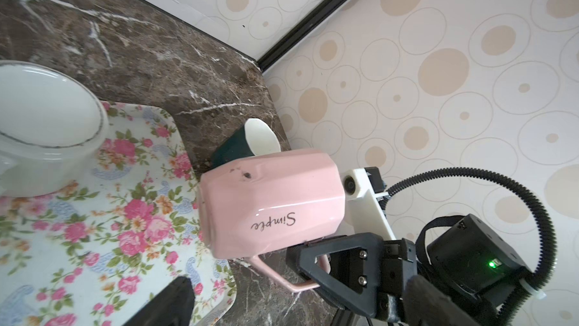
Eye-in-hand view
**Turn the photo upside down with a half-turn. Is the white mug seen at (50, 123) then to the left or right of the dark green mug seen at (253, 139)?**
right

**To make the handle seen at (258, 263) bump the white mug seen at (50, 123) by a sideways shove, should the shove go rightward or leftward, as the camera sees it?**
leftward

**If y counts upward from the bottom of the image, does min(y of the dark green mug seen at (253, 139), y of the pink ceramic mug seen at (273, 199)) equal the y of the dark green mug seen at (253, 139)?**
no

